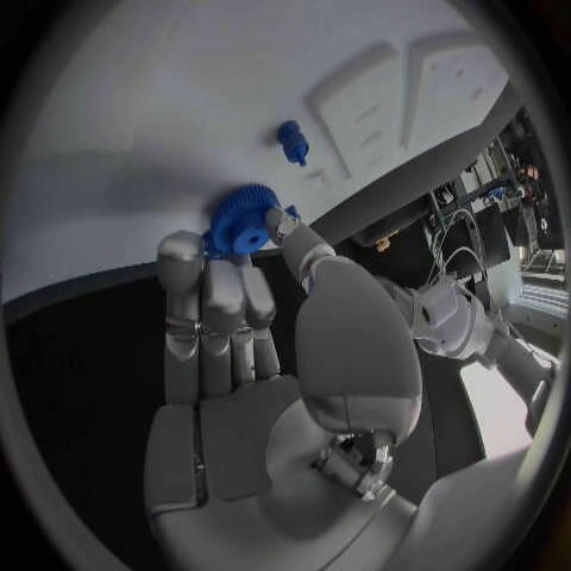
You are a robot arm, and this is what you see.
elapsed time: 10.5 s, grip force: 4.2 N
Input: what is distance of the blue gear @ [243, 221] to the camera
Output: 11 centimetres
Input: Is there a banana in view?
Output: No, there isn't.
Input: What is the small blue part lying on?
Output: The small blue part is on the white surface.
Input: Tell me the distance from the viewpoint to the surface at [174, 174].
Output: 7 centimetres
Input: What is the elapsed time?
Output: 10.5 s
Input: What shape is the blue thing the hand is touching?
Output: It is round, with teeth around its edge.
